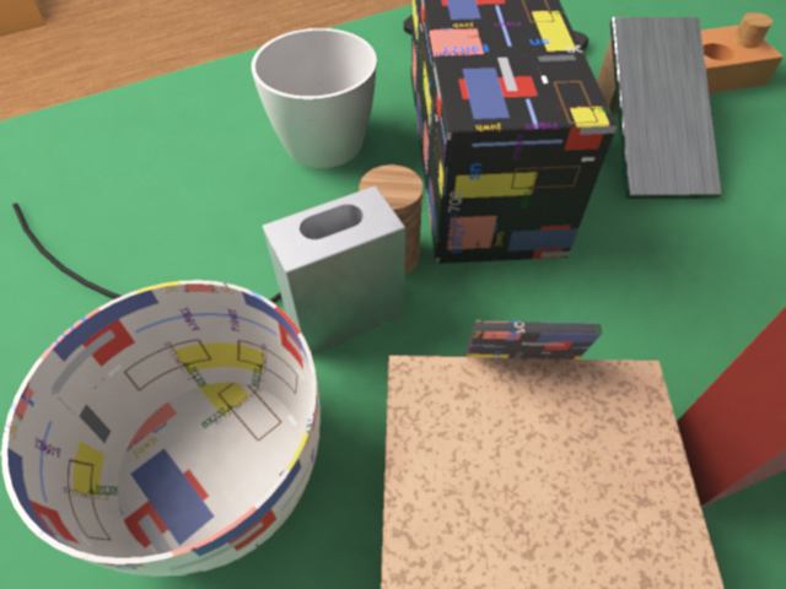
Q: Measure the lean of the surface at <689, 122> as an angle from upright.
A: 65 deg
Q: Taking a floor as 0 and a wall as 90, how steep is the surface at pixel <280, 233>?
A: 0 deg
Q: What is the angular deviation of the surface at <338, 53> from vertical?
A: 6 deg
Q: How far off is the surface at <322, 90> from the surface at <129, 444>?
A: 28.4 cm
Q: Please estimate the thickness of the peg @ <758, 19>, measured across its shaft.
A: 2.1 cm
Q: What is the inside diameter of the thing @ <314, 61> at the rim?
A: 7.8 cm
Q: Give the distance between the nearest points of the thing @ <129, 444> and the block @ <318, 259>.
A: 1.7 cm
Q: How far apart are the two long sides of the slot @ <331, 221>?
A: 1.6 cm
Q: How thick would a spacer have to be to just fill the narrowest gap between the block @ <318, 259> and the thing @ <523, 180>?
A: 3.6 cm
